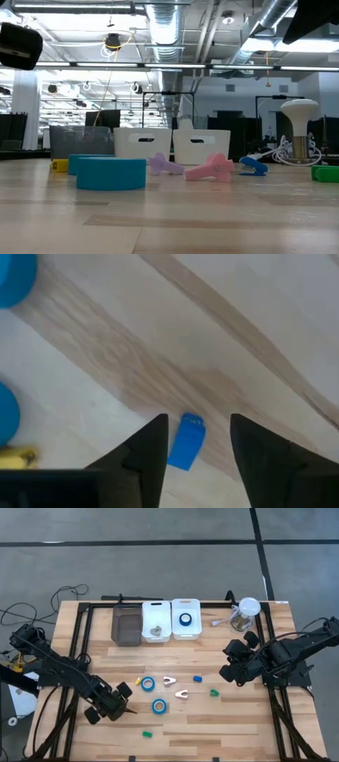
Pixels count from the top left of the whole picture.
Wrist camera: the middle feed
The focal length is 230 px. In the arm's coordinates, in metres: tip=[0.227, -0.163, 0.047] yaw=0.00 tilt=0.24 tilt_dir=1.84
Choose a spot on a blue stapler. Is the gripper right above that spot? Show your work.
Blue stapler: pixel (186, 440)
Where the gripper would land: (199, 399)
Offset right in the image: about -0.009 m
Offset up in the image: about -0.025 m
Image right, in the arm's axes = (cos(yaw), sin(yaw)) = (cos(0.00), sin(0.00)) = (1.000, 0.000)
Image up, in the arm's axes = (-sin(yaw), cos(yaw)) = (0.000, 1.000)
Move = offset right * image right + offset up * image up = -0.009 * (1.000, 0.000) + (-0.025) * (0.000, 1.000) = (-0.009, -0.025) m
New position = tip + move = (0.227, -0.163) + (-0.009, -0.025) = (0.218, -0.188) m
Distance to move = sqrt((-0.009)^2 + (-0.025)^2) = 0.027 m
Lined up (within 0.02 m)? 0.027 >= 0.02, so no
